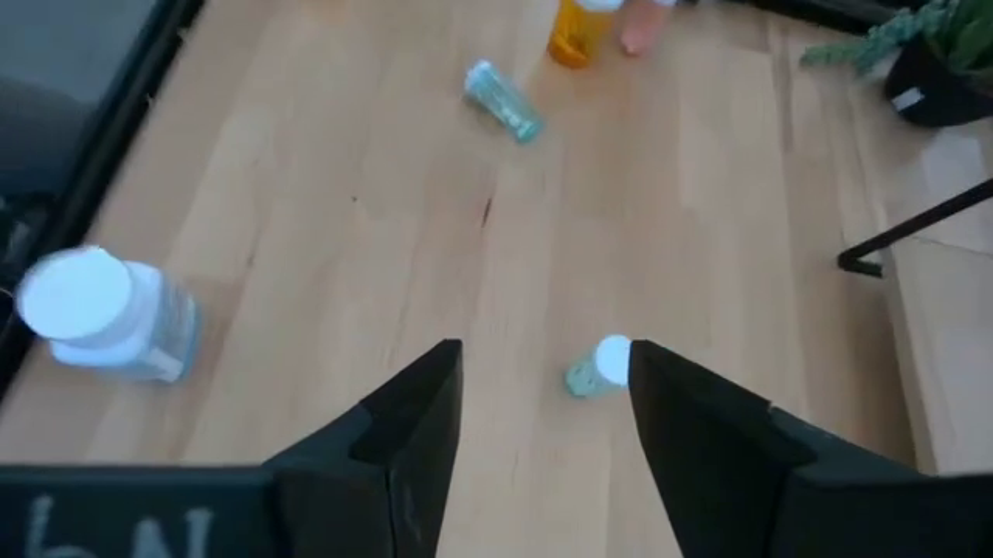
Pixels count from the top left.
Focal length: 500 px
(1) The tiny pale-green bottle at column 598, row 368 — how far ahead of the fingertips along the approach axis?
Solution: approx. 13.2 cm
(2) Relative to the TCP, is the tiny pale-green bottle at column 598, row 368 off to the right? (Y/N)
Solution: Y
